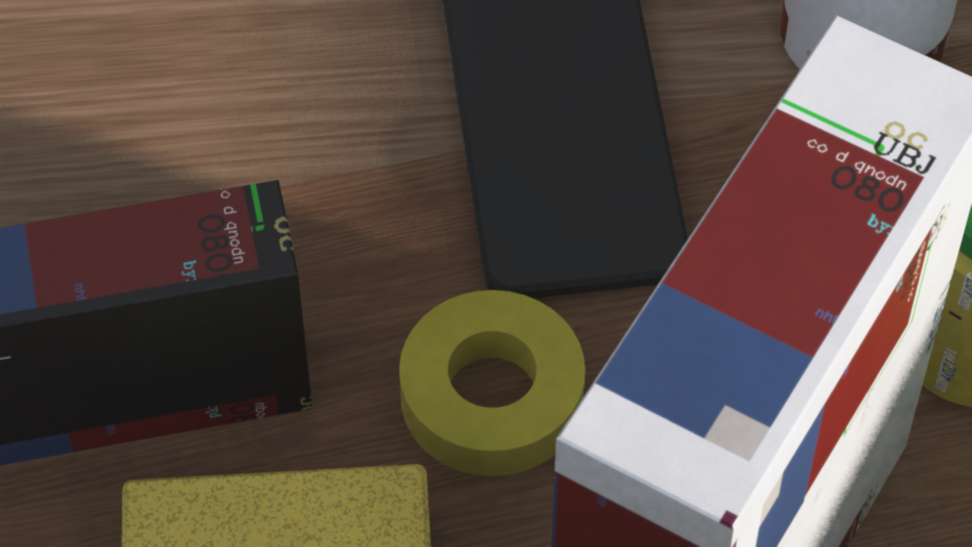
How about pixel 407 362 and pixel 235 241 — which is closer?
pixel 235 241

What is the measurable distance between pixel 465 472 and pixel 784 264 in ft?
0.795

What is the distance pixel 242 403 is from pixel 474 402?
0.277 ft

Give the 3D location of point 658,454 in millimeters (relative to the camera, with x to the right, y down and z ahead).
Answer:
(47, 49, 742)

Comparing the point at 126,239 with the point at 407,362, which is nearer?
the point at 126,239

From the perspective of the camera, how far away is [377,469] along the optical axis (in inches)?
37.18

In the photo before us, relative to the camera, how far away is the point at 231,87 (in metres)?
1.079

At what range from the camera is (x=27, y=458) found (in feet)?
3.238

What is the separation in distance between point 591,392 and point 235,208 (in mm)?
223

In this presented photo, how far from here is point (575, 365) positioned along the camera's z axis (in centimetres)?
98.8

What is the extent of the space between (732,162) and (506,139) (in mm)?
88

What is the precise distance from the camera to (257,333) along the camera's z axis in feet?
3.112

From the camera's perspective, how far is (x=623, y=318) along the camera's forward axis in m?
1.021

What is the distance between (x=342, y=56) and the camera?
108.7 centimetres

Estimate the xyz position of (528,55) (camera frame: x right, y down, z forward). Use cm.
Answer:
(1.6, -8.5, 107.6)

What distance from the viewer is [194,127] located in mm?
1069

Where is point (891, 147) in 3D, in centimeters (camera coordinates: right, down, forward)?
(11.8, -3.7, 79.6)

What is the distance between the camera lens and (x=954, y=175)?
2.626ft

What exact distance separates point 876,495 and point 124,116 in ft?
1.071

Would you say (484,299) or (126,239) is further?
(484,299)

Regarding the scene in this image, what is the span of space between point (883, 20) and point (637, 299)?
14.0cm
